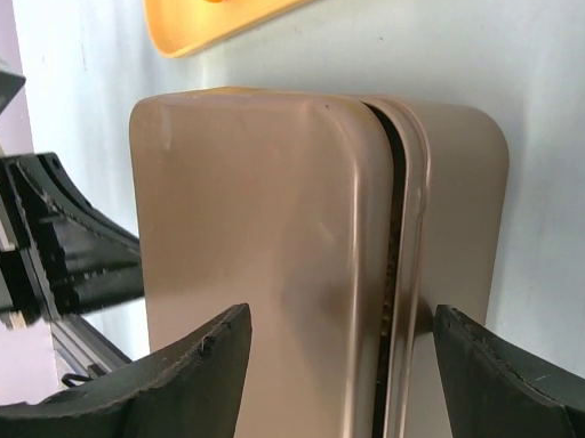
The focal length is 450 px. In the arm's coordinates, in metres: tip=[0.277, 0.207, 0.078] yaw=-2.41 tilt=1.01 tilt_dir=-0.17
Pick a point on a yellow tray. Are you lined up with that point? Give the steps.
Yellow tray: at (184, 22)
Going straight down, the gripper lands at: (341, 312)
Gap right in the image ≈ -0.192 m
Gap up in the image ≈ 0.150 m
Image right, in the arm's axes = (cos(yaw), sin(yaw)) = (cos(-2.41), sin(-2.41)) = (-0.744, -0.668)
Image up, in the arm's axes = (-sin(yaw), cos(yaw)) = (0.668, -0.744)
Move = gap right · image right + gap up · image up = -0.192 · (-0.744, -0.668) + 0.150 · (0.668, -0.744) = (0.243, 0.017) m
Goal = tip + move = (0.277, 0.207) + (0.243, 0.017) = (0.520, 0.224) m
Distance to move = √(0.243² + 0.017²) = 0.244 m
Lined up (within 0.02 m)? 0.244 ≥ 0.02, so no
